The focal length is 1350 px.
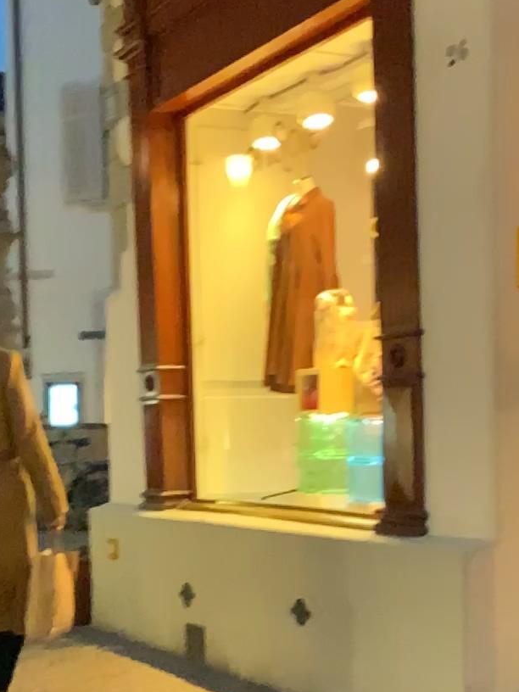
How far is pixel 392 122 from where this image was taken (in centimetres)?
510

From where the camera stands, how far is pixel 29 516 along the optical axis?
474 cm

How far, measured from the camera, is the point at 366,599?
193 inches

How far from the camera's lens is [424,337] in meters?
4.88

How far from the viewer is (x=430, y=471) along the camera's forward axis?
15.8ft

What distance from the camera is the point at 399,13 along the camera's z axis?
16.6 feet

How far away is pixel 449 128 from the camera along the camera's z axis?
4.76m
